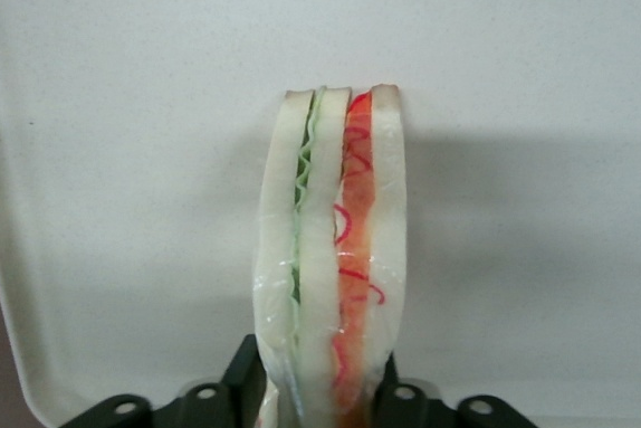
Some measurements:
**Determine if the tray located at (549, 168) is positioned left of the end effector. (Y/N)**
N

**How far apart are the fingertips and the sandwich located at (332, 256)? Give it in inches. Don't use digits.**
two inches

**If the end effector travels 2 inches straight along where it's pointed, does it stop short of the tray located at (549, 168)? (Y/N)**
N

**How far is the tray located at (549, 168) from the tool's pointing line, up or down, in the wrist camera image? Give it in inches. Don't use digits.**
three inches up

